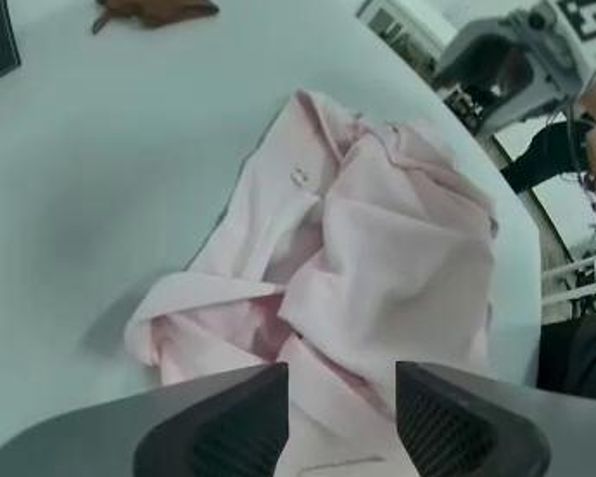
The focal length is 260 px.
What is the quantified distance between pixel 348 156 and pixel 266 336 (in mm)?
215

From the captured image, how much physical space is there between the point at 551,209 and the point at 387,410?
435.6cm

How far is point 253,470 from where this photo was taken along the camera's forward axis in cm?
7.3

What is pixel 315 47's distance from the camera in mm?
393

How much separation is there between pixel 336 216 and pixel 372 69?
1.284ft

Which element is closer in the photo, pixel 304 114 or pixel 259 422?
pixel 259 422

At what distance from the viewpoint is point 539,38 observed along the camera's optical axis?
14.7 centimetres

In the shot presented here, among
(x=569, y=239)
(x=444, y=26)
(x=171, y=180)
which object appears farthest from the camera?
(x=569, y=239)

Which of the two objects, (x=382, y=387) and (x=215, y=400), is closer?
(x=215, y=400)

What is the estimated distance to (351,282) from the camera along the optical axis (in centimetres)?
22.0

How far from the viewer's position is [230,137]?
0.865 feet

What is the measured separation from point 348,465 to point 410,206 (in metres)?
0.283

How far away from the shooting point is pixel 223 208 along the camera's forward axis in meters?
0.236

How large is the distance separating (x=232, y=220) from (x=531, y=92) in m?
0.299

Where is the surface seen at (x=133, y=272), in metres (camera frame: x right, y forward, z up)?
(-0.127, 0.189, -0.025)

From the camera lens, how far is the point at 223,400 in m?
0.067

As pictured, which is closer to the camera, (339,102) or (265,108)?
(265,108)

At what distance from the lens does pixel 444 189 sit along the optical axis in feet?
1.015

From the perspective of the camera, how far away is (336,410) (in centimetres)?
18.8

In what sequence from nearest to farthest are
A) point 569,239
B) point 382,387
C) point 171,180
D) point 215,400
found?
point 215,400 < point 382,387 < point 171,180 < point 569,239

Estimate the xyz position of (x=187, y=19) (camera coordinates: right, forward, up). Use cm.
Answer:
(-16.4, 29.5, 30.1)

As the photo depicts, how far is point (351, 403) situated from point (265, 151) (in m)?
0.248

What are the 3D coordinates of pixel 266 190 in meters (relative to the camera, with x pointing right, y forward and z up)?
(-0.029, 0.244, 0.044)
